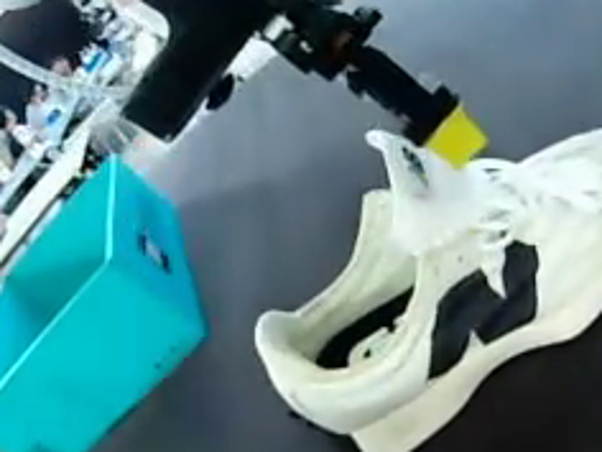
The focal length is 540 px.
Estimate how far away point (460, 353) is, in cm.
31.5
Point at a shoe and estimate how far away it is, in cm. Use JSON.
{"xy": [485, 261], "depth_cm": 30.6}
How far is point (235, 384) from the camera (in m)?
0.482
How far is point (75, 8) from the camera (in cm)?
505.2
